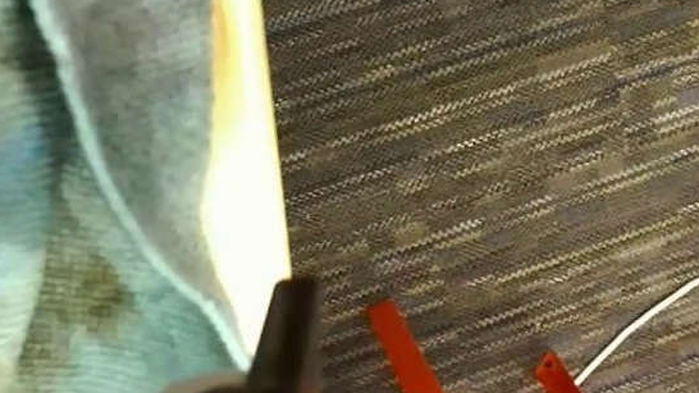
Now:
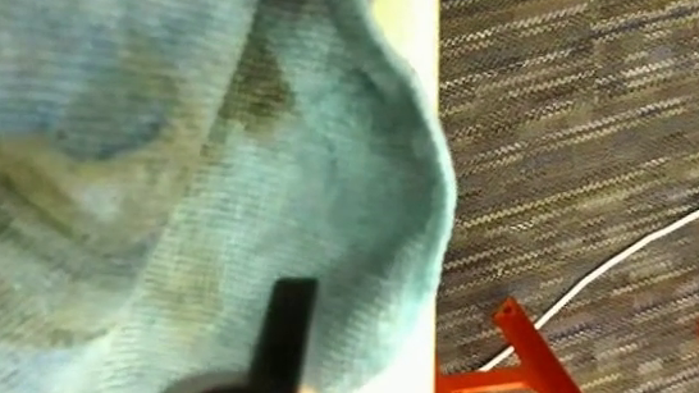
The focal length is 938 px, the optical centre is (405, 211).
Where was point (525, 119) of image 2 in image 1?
[554, 172]
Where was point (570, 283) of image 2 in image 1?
[611, 334]
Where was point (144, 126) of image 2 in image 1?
out of view
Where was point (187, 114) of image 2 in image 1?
out of view
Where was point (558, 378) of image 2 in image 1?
out of view
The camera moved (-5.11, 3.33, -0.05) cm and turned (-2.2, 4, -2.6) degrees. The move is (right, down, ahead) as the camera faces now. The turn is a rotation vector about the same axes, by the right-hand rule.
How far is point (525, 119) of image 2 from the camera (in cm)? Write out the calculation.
Same point in image 1: (554, 172)
Lens distortion: small
With the camera's turn undone = (554, 172) rotated by (2.2, -4, 2.6) degrees = (490, 142)
Shift in x = 490 - 525 = -35 px
Pixels from centre = 490 - 405 = 85 px
Depth = (focal length · move right - pixels from centre · move ahead) / shift = (938 · (-5.11) - 85 · (-0.05)) / (-35) = (-4793.18 - (-4.25)) / (-35) = -4788.93 / (-35) = 136.8 cm
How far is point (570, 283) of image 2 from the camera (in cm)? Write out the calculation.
Same point in image 1: (611, 334)
Lens distortion: small
With the camera's turn undone = (611, 334) rotated by (2.2, -4, 2.6) degrees = (538, 304)
Shift in x = 538 - 570 = -32 px
Pixels from centre = 538 - 405 = 133 px
Depth = (focal length · move right - pixels from centre · move ahead) / shift = (938 · (-5.11) - 133 · (-0.05)) / (-32) = (-4793.18 - (-6.65)) / (-32) = -4786.53 / (-32) = 149.6 cm
